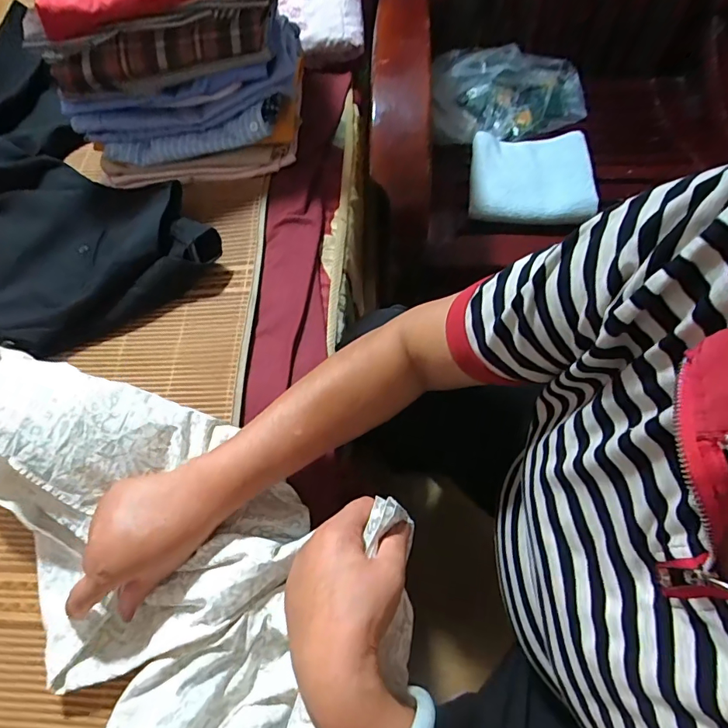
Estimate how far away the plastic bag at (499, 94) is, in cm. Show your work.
Opposite edges: (431, 100), (582, 85)
True size ≈ 27.0 cm
Size in pixels = √((582 − 431)² + (100 − 85)²) = 152 px
Focal length ≈ 460 px
Distance from the camera = focal length × true size ÷ size in pixels = 460 × 27.0 ÷ 152 = 81.7 cm
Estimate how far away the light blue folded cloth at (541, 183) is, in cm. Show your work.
Opposite edges: (470, 179), (594, 179)
True size ≈ 19.3 cm
Size in pixels = 594 − 470 = 124 px
Distance from the camera = focal length × true size ÷ size in pixels = 460 × 19.3 ÷ 124 = 71.6 cm
